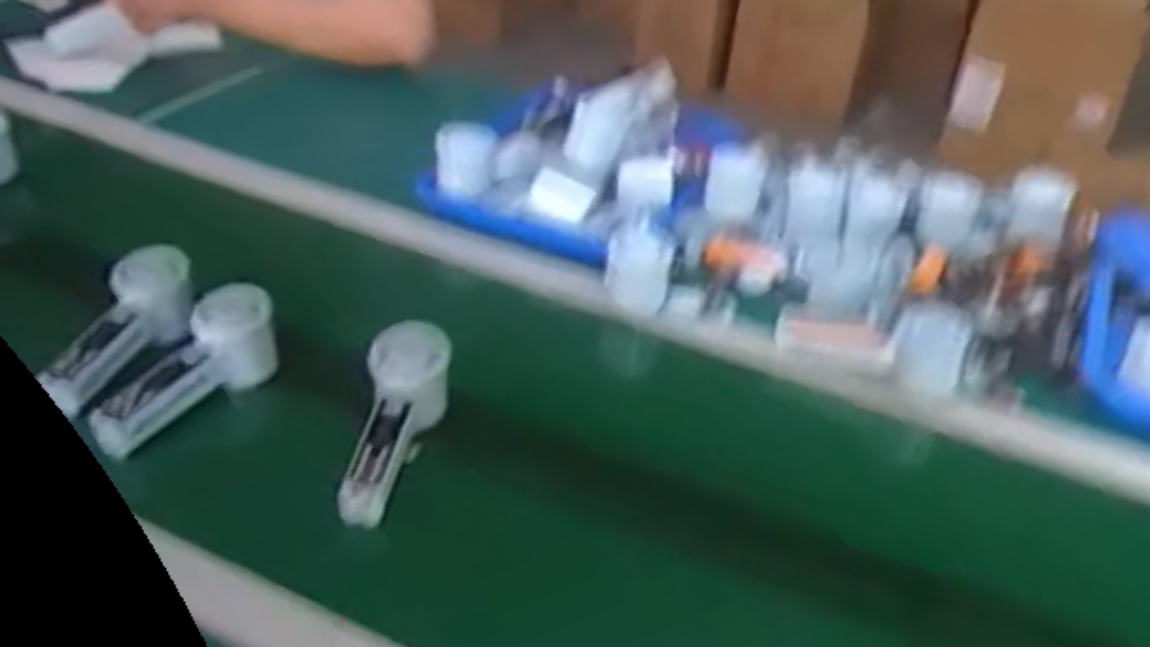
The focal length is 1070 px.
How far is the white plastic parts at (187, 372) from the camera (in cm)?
78.3
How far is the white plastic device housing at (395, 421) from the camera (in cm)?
75.8
